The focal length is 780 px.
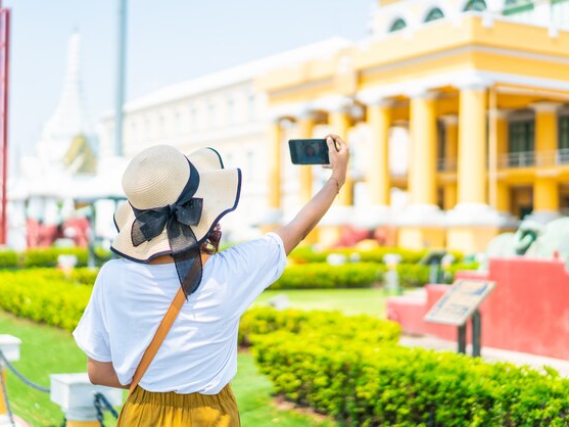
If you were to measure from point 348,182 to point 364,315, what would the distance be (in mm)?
25638

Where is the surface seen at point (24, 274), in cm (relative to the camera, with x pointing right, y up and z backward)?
(-440, -103, -1322)

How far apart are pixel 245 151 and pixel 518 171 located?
2248 cm

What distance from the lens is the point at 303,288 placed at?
18642 mm

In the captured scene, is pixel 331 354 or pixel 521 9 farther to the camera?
pixel 521 9

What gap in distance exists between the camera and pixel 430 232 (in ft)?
83.0

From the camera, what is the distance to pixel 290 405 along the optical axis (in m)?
6.16

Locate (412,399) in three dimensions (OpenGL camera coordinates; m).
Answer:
(0.82, -1.20, -5.04)

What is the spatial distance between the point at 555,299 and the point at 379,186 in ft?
62.7

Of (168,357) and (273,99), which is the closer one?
(168,357)

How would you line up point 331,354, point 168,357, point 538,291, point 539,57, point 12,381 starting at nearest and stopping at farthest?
1. point 168,357
2. point 331,354
3. point 12,381
4. point 538,291
5. point 539,57

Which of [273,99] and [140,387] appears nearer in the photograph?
[140,387]

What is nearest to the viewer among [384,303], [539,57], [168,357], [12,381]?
[168,357]

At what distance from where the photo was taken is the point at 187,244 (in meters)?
2.32

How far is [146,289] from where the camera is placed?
2.32m

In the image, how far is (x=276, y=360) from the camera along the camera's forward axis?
6.30 m

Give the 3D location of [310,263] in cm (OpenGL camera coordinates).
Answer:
(70, -135, -2141)

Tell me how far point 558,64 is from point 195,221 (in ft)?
81.9

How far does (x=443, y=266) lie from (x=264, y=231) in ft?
52.0

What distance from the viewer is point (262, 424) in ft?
18.8

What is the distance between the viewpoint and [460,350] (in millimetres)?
7345

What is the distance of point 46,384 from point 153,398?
5.35 m

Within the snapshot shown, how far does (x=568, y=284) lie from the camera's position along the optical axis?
27.5 ft
